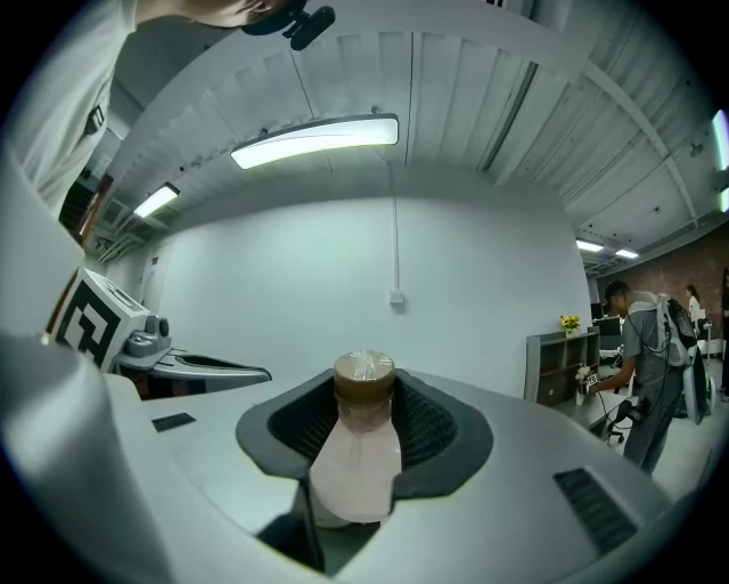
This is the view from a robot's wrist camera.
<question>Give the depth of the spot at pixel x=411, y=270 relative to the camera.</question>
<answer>1.24 m.</answer>
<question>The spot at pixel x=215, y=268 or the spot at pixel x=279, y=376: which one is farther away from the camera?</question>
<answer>The spot at pixel x=215, y=268.</answer>
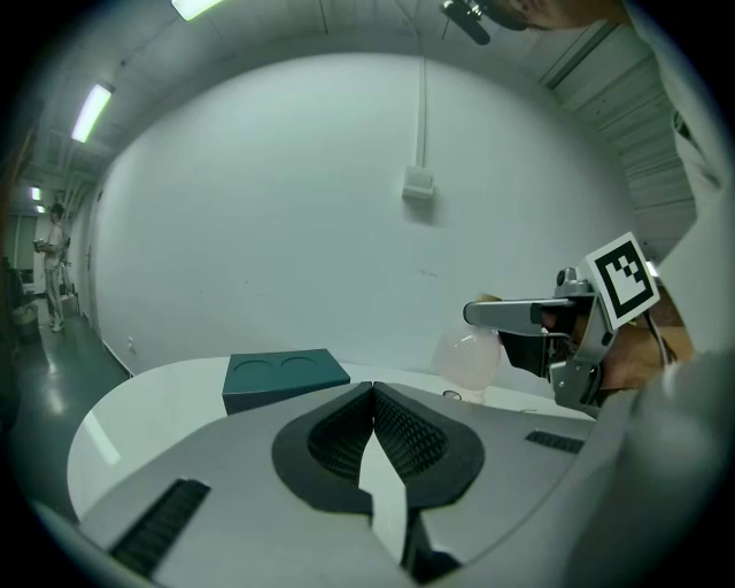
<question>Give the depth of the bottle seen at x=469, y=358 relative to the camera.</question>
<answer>0.17 m.</answer>
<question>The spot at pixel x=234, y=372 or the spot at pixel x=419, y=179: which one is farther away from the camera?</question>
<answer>The spot at pixel x=419, y=179.</answer>
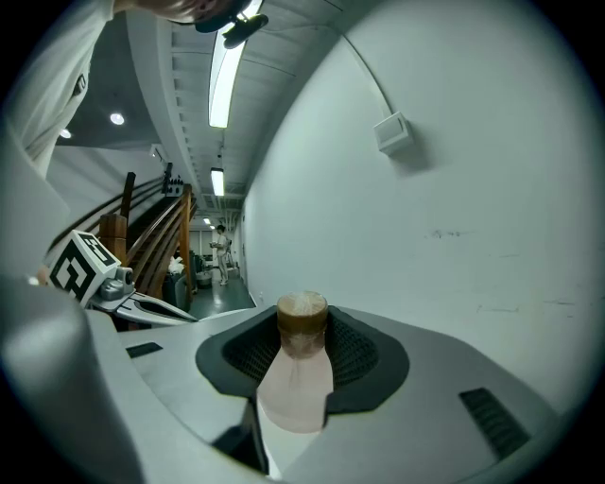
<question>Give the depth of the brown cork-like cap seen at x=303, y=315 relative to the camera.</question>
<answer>0.08 m.</answer>
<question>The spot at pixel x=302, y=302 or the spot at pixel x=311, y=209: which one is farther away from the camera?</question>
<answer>The spot at pixel x=311, y=209.</answer>
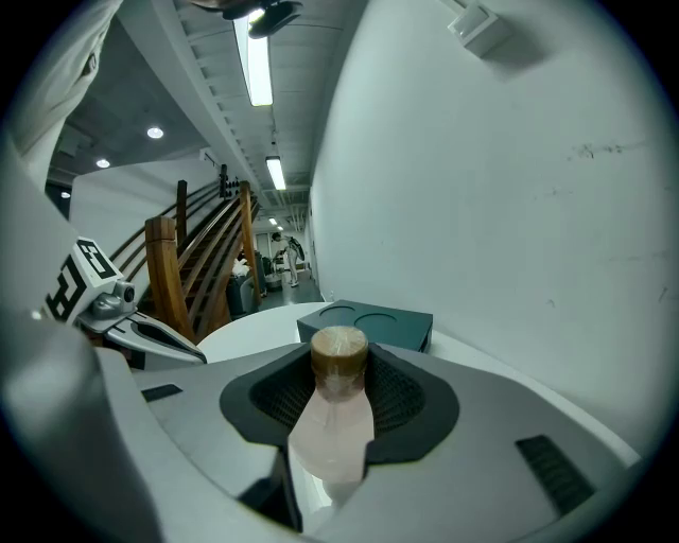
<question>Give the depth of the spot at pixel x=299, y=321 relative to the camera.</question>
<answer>0.32 m.</answer>
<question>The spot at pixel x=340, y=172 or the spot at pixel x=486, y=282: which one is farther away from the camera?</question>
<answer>The spot at pixel x=340, y=172.</answer>
